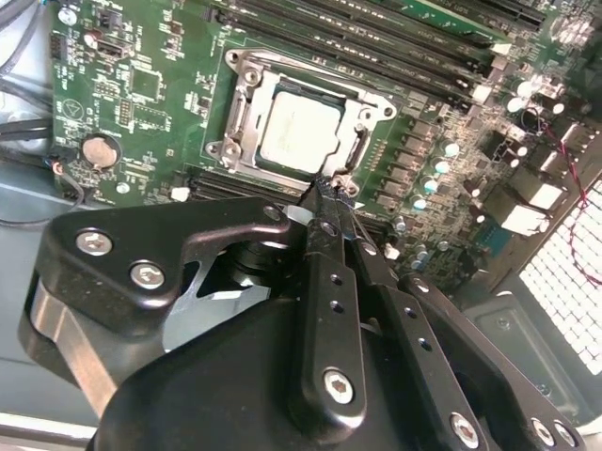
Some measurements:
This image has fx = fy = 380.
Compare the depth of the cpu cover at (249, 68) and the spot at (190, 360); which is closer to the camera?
The spot at (190, 360).

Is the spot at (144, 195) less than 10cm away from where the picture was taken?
No.

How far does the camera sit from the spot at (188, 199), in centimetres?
24.5cm.

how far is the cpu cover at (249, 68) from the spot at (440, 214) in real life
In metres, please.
0.159m.

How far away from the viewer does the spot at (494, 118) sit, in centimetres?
22.3cm.

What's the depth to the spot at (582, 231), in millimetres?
206mm.

